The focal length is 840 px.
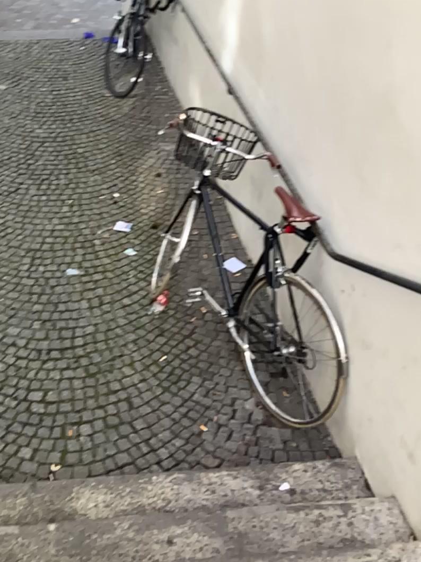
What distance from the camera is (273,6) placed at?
426cm

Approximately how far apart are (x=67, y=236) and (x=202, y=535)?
2.44m

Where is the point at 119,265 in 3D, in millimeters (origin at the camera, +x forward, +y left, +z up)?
(4743, 517, 90)

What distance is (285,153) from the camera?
4.29 metres

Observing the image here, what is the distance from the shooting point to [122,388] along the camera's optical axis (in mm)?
3966

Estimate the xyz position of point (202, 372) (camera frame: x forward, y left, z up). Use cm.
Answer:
(410, 4, -43)

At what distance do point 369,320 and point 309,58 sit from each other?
1270mm

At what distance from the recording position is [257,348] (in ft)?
14.1

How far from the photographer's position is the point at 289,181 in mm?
4264

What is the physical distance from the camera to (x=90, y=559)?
276cm

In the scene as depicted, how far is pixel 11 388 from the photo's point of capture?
154 inches

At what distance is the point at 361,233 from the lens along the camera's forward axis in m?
3.35

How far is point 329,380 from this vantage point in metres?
3.69

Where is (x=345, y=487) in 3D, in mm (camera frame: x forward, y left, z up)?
(3238, -498, -761)
